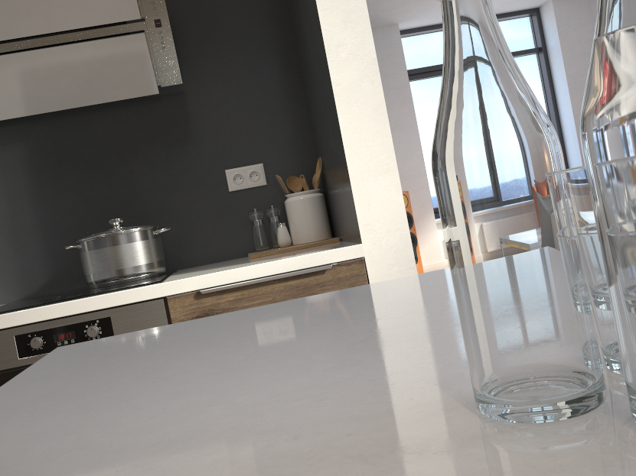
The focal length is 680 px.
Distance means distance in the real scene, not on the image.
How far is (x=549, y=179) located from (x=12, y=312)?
74.9 inches

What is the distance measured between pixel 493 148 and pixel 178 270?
7.63 feet

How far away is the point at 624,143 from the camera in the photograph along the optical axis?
274mm

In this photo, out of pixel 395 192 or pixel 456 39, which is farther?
pixel 395 192

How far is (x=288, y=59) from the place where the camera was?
8.54 ft

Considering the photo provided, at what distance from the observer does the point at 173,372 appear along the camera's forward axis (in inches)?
24.5

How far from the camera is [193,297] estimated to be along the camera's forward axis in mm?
1977

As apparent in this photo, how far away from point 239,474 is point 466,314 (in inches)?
5.4

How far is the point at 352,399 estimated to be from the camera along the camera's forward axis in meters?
0.43

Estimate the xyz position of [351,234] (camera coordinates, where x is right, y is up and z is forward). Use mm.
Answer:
(108, 13, 2183)

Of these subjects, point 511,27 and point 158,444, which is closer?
point 158,444

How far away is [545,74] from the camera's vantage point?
8768 mm

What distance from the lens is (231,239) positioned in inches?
102

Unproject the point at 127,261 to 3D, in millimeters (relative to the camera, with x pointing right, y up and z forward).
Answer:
(-634, -79, 2243)

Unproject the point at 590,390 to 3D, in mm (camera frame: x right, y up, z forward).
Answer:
(130, -73, 331)

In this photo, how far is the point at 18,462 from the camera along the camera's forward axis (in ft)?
1.39

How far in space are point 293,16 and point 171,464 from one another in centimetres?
233

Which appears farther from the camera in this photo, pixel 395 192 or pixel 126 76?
pixel 126 76

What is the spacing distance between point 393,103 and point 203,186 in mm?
5885

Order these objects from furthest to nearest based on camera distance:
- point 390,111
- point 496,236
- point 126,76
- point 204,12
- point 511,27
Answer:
point 511,27 > point 390,111 > point 204,12 > point 126,76 > point 496,236

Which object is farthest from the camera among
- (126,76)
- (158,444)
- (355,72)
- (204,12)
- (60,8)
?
(204,12)

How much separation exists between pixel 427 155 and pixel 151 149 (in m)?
6.48

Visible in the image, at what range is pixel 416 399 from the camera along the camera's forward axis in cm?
40
